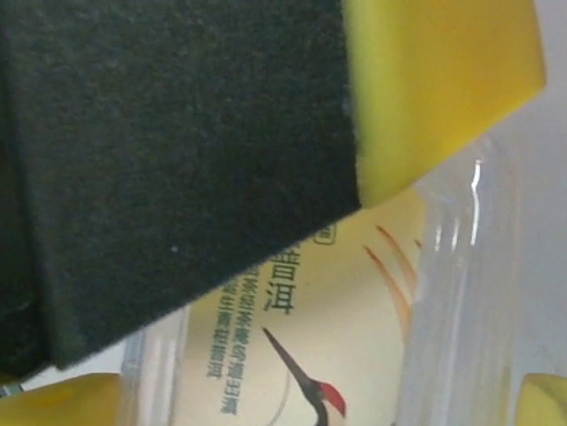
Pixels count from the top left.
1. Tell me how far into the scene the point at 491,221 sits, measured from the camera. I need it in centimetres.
about 20.0cm
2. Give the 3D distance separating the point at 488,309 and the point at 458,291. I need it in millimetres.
about 13mm
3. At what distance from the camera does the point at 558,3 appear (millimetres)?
about 192mm
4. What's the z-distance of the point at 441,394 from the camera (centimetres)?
about 20.2cm
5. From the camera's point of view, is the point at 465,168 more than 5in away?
yes
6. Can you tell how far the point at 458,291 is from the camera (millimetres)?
about 205mm
